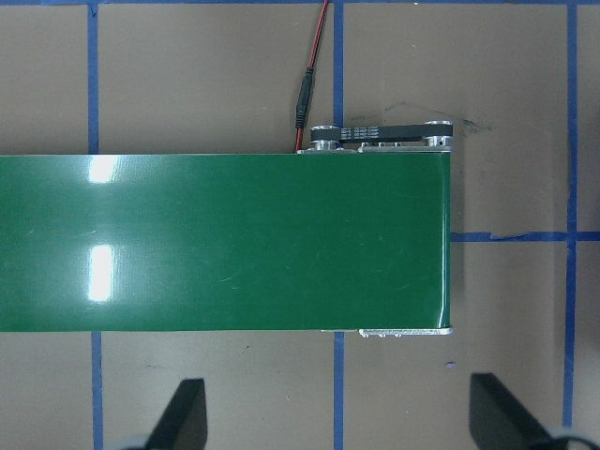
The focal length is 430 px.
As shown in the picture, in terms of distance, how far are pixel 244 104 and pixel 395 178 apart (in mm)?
168

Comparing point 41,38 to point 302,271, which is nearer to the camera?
point 302,271

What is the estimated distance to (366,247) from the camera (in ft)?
1.21

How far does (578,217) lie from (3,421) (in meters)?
0.61

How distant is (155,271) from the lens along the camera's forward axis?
1.193 feet

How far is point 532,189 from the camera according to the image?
43.5cm

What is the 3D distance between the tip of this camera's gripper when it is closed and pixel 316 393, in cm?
29.8

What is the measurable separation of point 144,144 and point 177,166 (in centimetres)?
8.5

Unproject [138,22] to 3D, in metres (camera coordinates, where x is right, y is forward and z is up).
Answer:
(-0.163, 0.420, 0.194)

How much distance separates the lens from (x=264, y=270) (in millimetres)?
366

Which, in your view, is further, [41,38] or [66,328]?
[41,38]

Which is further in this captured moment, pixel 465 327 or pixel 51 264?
pixel 465 327

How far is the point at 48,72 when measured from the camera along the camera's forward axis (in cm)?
42.0

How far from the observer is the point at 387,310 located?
367 mm

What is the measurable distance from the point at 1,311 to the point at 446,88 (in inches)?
17.75

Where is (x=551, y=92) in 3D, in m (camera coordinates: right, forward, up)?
(0.246, 0.432, 0.130)

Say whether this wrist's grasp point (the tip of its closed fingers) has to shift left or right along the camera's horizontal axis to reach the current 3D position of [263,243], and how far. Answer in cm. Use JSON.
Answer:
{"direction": "left", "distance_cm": 4.6}

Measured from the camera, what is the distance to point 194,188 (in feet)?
1.19

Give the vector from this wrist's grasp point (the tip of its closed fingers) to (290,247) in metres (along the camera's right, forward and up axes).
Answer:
(-0.024, 0.207, 0.039)

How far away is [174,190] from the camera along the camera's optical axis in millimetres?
363

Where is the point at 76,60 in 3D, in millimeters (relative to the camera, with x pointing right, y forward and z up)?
(-223, 420, 157)

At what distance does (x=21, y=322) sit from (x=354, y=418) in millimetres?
319

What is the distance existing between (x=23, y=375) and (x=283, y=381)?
0.847 feet

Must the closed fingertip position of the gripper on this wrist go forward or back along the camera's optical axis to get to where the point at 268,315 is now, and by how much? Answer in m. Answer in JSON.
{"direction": "forward", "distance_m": 0.205}

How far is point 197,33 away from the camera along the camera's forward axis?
422 mm
